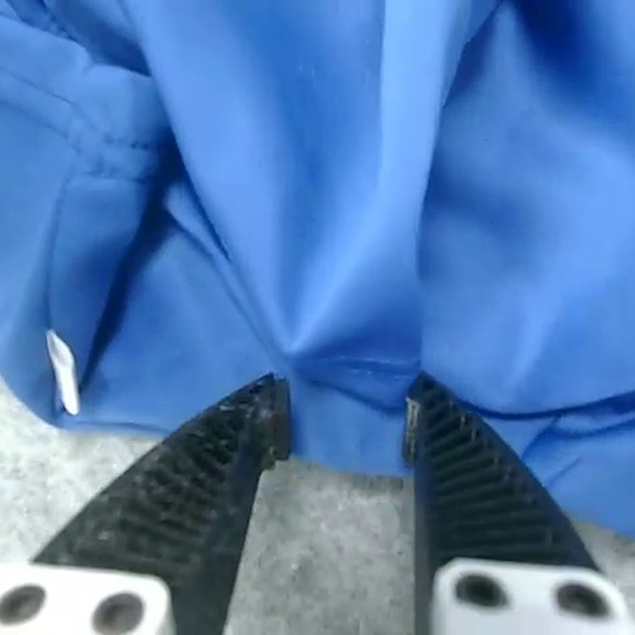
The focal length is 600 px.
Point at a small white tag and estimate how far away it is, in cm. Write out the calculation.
Location: (61, 372)
Edge pixels: (57, 335), (73, 414)
Apparent size = sqrt((73 - 57)^2 + (414 - 335)^2) = 81 px
Actual size ≈ 2.0 cm
Depth = focal length * actual size / apparent size = 600 * 2.0 / 81 = 14.8 cm
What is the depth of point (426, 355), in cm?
13.3
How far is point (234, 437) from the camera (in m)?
0.11
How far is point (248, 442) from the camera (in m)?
0.11
